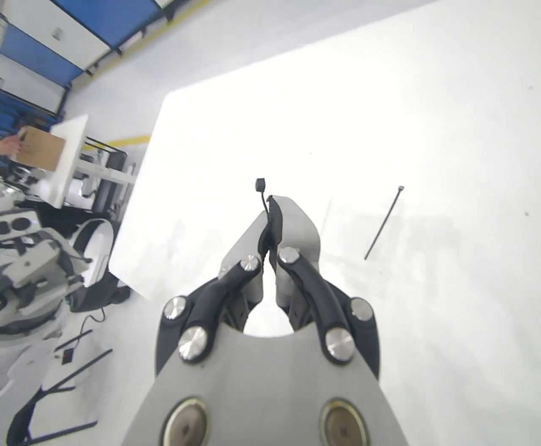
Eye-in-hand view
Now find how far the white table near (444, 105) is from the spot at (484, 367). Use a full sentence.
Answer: The segment joining the spot at (484, 367) and the white table near (444, 105) has a length of 28.9 centimeters.
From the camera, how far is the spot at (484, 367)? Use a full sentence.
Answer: Along the camera's viewing axis, the spot at (484, 367) is 17.8 centimeters out.
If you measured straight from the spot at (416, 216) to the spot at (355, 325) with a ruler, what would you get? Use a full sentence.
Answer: A string stretched from the spot at (416, 216) to the spot at (355, 325) would measure 21.6 centimeters.
